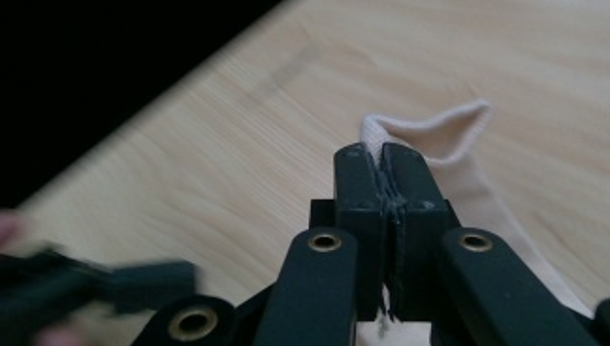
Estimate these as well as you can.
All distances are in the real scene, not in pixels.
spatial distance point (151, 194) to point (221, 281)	11 centimeters.
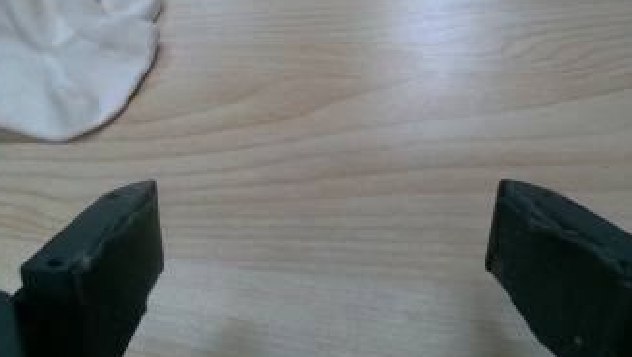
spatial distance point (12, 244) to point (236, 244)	8 centimeters.
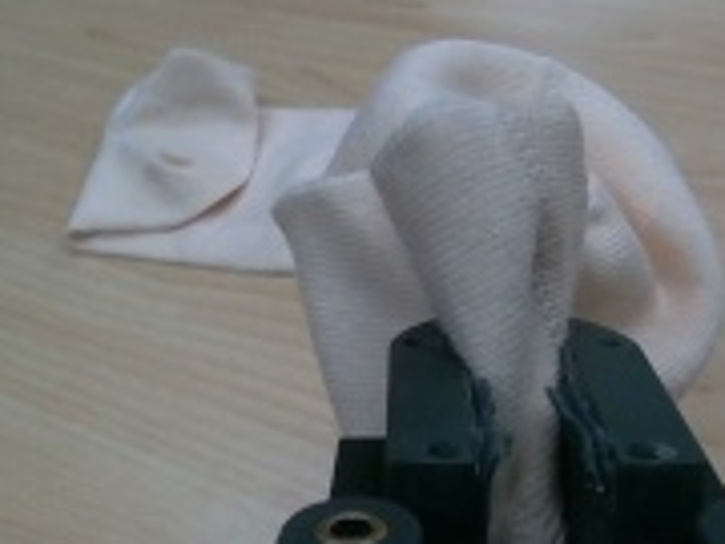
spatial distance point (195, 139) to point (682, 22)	19 centimeters.
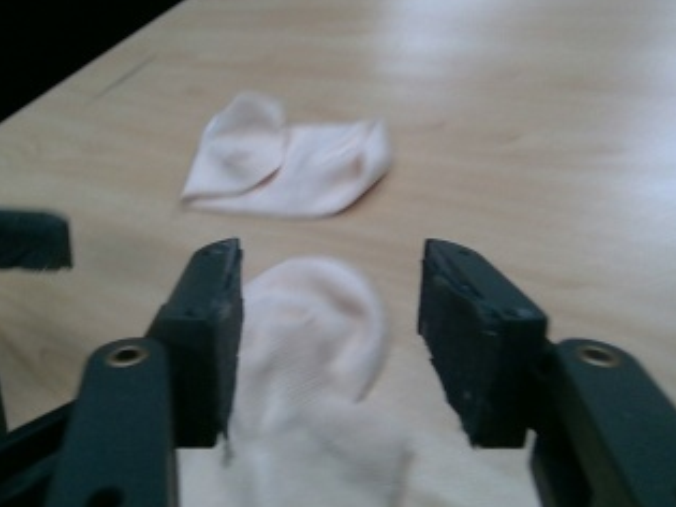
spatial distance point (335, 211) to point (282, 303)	6 centimeters.
